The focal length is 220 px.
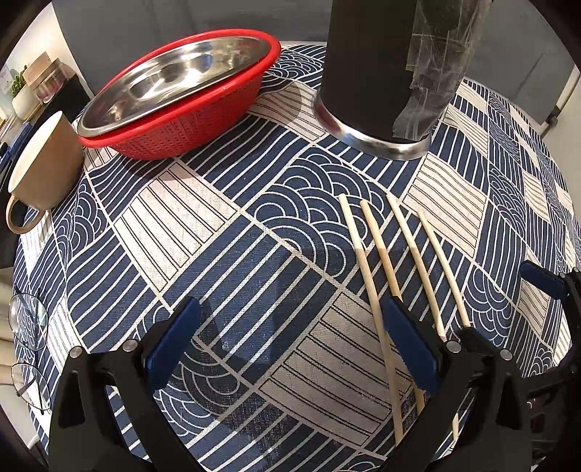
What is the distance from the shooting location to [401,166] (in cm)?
15.1

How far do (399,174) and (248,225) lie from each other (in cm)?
11.5

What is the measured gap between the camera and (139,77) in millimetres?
143

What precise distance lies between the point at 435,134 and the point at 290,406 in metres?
0.254

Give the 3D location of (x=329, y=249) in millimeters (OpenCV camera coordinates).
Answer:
(23, 7, 126)

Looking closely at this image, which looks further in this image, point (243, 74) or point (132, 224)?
point (132, 224)

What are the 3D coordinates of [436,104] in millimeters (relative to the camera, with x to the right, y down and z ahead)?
(99, -89, 107)

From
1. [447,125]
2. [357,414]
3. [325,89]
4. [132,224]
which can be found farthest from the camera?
[447,125]

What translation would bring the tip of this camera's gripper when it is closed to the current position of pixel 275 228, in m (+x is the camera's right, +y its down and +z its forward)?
(-0.008, -0.040, 0.000)

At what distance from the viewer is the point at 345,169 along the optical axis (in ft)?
0.482

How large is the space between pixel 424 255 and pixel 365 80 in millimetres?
118

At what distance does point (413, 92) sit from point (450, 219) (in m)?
0.095

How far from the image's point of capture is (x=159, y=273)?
119 millimetres

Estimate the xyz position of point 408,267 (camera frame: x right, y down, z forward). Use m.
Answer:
(0.073, 0.019, 0.122)

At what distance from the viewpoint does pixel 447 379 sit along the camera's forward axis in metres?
0.046

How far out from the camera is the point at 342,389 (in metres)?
0.097

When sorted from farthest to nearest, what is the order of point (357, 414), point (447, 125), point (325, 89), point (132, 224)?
point (447, 125) > point (325, 89) > point (132, 224) > point (357, 414)

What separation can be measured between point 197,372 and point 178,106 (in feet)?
0.463

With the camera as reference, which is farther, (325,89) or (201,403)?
(325,89)

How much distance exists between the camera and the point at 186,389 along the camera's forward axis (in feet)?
0.308

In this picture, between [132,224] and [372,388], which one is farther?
[132,224]

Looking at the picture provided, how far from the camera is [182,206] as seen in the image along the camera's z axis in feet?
0.446

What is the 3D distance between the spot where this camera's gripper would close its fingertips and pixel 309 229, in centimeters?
4.1

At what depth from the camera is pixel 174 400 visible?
3.54 inches

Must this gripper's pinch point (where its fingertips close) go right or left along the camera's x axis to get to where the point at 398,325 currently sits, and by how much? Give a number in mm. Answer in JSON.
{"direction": "right", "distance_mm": 51}

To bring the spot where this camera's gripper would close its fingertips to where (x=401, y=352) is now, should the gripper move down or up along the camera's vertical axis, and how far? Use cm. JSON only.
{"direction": "down", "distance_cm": 1.7}

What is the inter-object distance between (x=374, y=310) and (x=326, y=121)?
14.5 cm
